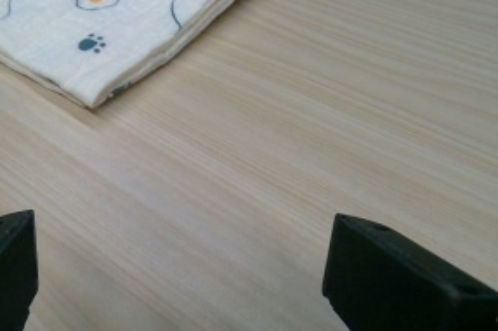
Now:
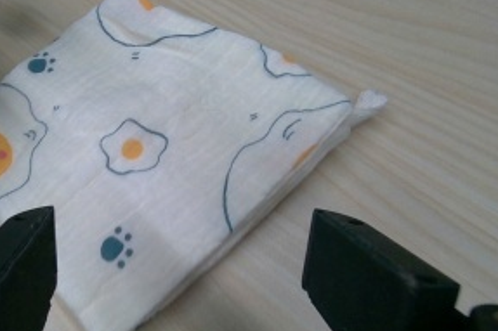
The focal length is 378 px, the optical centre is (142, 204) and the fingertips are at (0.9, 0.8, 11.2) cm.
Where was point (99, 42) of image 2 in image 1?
out of view
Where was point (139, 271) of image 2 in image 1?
[113, 52]
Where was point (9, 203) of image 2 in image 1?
out of view
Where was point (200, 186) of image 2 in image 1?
[152, 10]
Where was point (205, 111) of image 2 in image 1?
out of view
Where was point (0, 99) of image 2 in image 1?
out of view
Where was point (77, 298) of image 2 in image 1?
[61, 74]
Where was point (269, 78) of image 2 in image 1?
out of view
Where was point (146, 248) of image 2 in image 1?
[116, 41]
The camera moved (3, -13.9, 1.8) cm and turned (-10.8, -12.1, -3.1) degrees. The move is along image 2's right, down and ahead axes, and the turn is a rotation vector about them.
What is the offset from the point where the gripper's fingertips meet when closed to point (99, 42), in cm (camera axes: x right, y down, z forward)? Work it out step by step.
Same point in image 1: out of view, so can't triangulate
Estimated depth ≈ 21.2 cm
Right of the camera = (x − centre x) × depth ÷ focal length = (99 − 142) × 21.2 ÷ 378 = -2.4 cm
Down from the camera = (y − centre y) × depth ÷ focal length = (42 − 204) × 21.2 ÷ 378 = -9.1 cm
Offset = (right, down, depth) − fingertips = (-2.4, -9.1, 21.2) − (0.9, 0.8, 11.2) = (-3.3, -9.9, 10.0) cm
Between the fingers? no
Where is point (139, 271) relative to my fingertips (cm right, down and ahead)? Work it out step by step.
Same point in image 1: (113, 52)
Lens distortion: small
With the camera's turn undone = (113, 52) rotated by (10.8, 12.1, 3.1) degrees = (206, -40)
Disparity in y = -40 − 271 = -311 px
Pixels from centre = -40 − 204 = -244 px
Depth = (focal length × move down − pixels from centre × move ahead) ÷ disparity = (378 × (-13.9) − (-244) × 1.8) ÷ (-311) = (-5254.2 − (-439.2)) ÷ (-311) = -4815 ÷ (-311) = 15.5 cm
Right of the camera = (x − centre x) × depth ÷ focal length = (139 − 142) × 15.5 ÷ 378 = -0.1 cm
Down from the camera = (y − centre y) × depth ÷ focal length = (271 − 204) × 15.5 ÷ 378 = 2.7 cm
Offset = (right, down, depth) − fingertips = (-0.1, 2.7, 15.5) − (0.9, 0.8, 11.2) = (-1.0, 1.9, 4.3) cm
Between the fingers? no
